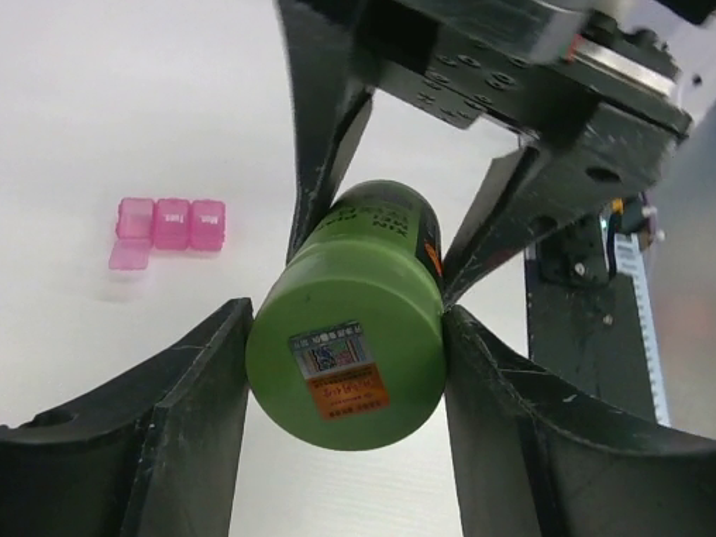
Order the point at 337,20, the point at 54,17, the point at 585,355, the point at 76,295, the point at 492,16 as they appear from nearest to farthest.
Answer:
1. the point at 492,16
2. the point at 337,20
3. the point at 76,295
4. the point at 585,355
5. the point at 54,17

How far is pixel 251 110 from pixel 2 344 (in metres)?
0.305

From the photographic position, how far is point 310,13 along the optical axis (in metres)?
0.125

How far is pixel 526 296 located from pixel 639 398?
0.422ft

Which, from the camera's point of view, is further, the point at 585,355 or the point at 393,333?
the point at 585,355

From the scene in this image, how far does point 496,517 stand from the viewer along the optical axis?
9.2 centimetres

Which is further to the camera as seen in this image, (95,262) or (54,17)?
(54,17)

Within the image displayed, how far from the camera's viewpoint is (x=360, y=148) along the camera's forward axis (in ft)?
1.826

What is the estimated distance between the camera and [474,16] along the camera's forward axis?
0.255 ft

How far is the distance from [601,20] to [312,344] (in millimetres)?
98

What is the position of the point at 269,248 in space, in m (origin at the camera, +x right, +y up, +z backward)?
(-0.078, 0.018, -0.484)

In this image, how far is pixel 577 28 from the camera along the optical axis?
0.078 m

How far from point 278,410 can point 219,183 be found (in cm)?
39.4

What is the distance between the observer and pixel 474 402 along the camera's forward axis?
10.7 cm

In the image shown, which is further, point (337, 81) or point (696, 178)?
point (696, 178)

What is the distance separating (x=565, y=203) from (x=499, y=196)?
28 millimetres

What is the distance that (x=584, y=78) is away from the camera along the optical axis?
0.122 metres

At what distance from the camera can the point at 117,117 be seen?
0.508 m

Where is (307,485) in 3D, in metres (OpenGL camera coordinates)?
(-0.037, -0.158, -0.405)

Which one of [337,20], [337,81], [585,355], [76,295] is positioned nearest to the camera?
[337,20]

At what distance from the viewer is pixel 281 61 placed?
587 millimetres

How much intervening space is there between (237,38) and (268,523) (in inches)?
18.86

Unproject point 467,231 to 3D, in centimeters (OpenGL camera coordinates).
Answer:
(3.9, 1.3, -19.8)
